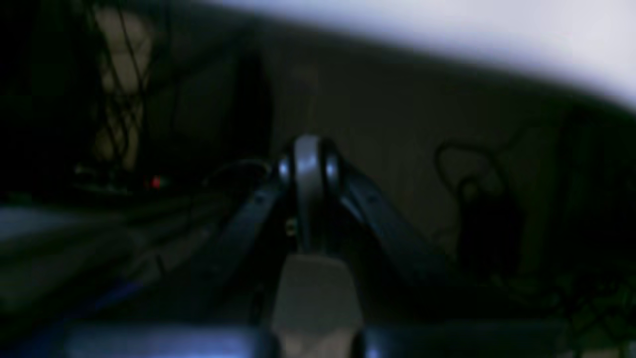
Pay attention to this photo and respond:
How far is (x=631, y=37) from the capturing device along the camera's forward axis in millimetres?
84

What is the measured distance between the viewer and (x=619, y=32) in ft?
0.27

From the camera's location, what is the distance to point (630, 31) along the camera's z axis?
0.273 ft
